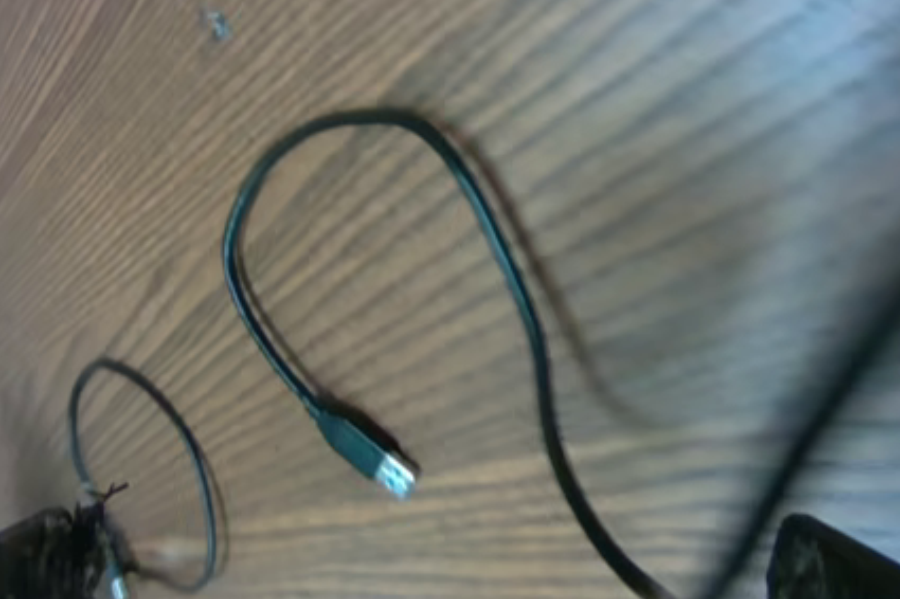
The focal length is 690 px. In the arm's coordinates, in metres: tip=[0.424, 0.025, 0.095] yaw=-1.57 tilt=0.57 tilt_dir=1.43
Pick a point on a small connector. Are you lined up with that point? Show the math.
Small connector: pixel (363, 443)
Spot straight below the gripper: (657, 316)
Gap right in the image ≈ -0.097 m
Gap up in the image ≈ -0.071 m
Image right, in the arm's axes = (cos(yaw), sin(yaw)) = (cos(-1.57), sin(-1.57)) = (0.001, -1.000)
Image up, in the arm's axes = (-sin(yaw), cos(yaw)) = (1.000, 0.001)
Move = gap right × image right + gap up × image up = -0.097 × (0.001, -1.000) + (-0.071) × (1.000, 0.001) = (-0.071, 0.097) m
Goal = tip + move = (0.424, 0.025) + (-0.071, 0.097) = (0.353, 0.122) m
Length of the move = √((-0.071)² + 0.097²) = 0.120 m
Lined up (within 0.02 m)? 0.120 ≥ 0.02, so no
